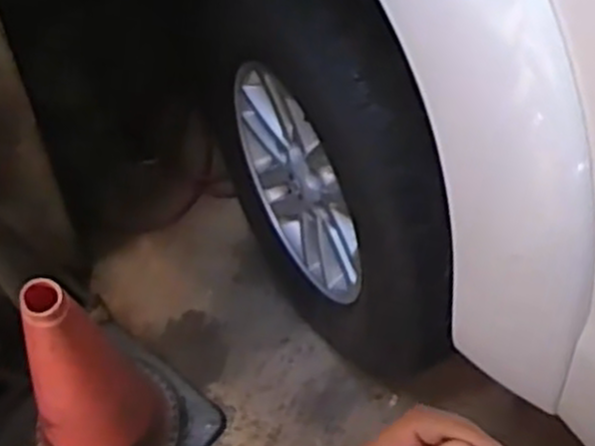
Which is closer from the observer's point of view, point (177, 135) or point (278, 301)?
point (278, 301)

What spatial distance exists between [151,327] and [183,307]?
0.085 metres

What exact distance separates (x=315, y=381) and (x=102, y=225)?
2.424 ft

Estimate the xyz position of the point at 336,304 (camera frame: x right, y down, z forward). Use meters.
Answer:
(0.079, 0.167, 1.521)

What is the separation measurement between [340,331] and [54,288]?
28.65 inches

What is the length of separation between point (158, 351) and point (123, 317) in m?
0.139

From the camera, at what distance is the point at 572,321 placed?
2.520 ft

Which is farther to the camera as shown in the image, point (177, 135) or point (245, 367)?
point (177, 135)

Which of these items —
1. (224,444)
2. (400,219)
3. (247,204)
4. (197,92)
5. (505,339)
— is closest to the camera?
(505,339)

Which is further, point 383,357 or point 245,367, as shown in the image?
point 245,367

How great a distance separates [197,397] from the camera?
156.2 cm

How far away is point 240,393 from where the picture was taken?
5.320ft

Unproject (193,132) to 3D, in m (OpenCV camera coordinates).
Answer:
(-0.259, -0.219, 1.896)

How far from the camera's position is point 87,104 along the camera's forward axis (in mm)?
2003

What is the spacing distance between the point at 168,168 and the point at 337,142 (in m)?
0.848

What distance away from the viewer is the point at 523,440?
64.60 inches

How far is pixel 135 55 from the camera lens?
1911mm

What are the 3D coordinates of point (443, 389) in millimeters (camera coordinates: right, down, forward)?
(345, 396, 1774)

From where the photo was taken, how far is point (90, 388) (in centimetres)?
108.7

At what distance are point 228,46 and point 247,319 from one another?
2.115 feet

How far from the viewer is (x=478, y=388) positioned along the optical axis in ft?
5.648

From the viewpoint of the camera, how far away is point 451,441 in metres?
0.359

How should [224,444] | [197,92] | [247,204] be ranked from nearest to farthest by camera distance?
[224,444]
[247,204]
[197,92]
